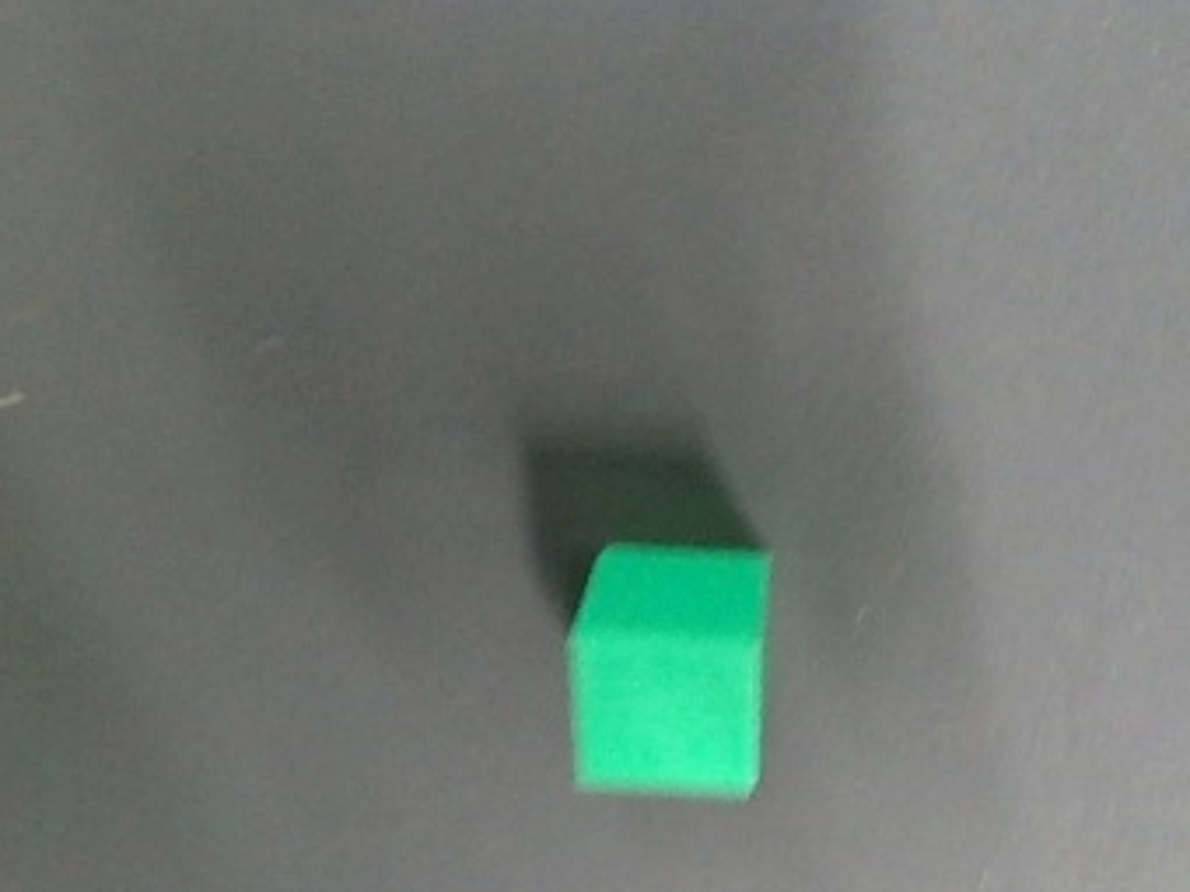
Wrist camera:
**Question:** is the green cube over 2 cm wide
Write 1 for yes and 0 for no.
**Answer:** 1

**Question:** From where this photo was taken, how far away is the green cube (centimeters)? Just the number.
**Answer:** 25.2

